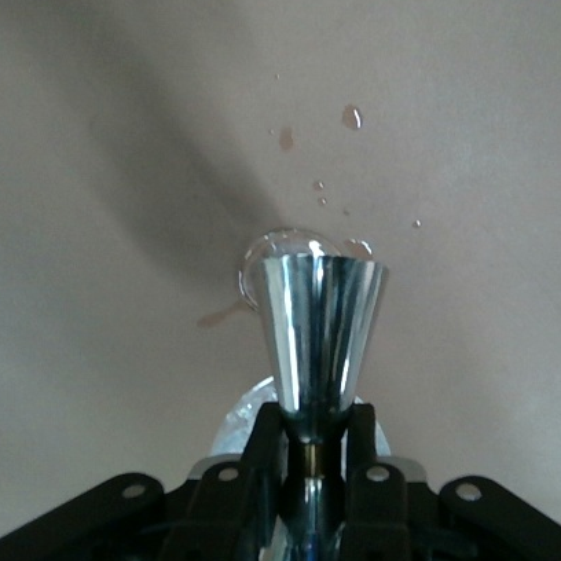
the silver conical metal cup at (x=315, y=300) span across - 2.7 centimetres
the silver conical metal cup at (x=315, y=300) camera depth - 14.0 centimetres
